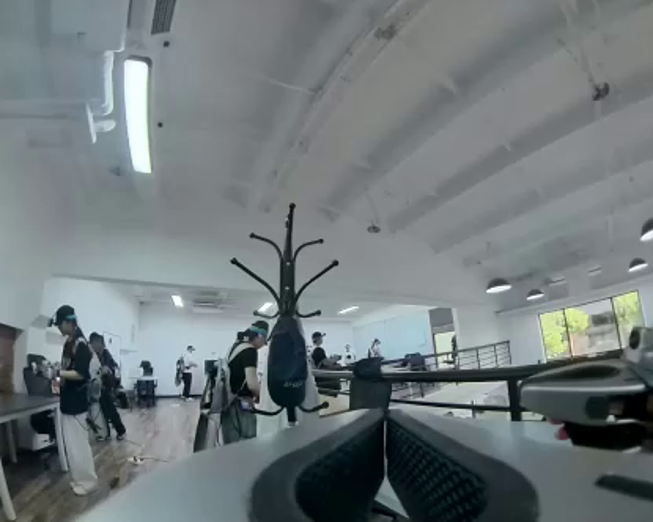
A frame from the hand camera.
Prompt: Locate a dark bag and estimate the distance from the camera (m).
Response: [287, 365], 0.7 meters

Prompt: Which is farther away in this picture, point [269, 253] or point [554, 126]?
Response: point [269, 253]

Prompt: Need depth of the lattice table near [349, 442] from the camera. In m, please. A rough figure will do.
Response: not in this picture

